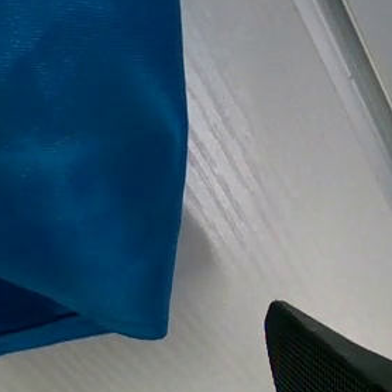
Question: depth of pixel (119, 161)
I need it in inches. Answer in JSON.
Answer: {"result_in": 6.0}

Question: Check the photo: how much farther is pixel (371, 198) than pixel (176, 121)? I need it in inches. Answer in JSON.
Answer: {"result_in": 1.2}

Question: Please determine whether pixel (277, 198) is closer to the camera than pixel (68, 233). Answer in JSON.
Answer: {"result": false}

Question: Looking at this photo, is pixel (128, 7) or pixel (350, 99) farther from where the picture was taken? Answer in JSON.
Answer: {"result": "pixel (350, 99)"}

